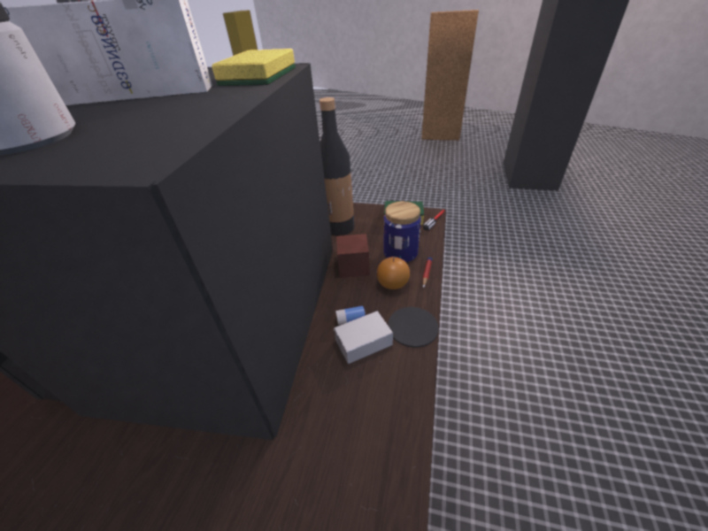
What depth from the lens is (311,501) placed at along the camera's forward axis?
15.69 inches

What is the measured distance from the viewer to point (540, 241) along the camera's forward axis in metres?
1.823

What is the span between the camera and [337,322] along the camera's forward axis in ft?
1.978

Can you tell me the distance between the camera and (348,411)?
1.574 ft

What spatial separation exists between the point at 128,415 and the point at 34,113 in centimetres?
39.4

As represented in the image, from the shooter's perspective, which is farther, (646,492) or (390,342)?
(646,492)

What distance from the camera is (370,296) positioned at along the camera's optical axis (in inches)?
25.74

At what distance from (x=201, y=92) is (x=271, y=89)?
0.090 meters

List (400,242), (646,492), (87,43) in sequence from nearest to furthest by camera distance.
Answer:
(87,43) → (400,242) → (646,492)

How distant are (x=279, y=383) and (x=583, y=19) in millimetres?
2229

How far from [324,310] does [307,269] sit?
103 millimetres

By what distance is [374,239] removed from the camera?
2.626 ft

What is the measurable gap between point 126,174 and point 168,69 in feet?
0.798

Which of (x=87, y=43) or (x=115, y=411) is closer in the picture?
(x=87, y=43)

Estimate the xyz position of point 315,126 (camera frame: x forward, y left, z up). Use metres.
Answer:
(0.579, 0.067, 0.242)

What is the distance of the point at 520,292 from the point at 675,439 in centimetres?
69.2

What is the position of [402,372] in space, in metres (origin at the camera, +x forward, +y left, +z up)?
(0.524, -0.076, -0.168)

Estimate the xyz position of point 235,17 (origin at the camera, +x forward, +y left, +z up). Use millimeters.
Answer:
(1929, 685, 1439)

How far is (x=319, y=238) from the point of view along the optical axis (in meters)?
0.646

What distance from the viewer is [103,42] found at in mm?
369

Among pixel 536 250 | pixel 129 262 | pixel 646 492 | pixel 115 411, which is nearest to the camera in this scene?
pixel 129 262

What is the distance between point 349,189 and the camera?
2.487 ft

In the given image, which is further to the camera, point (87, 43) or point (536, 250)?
point (536, 250)
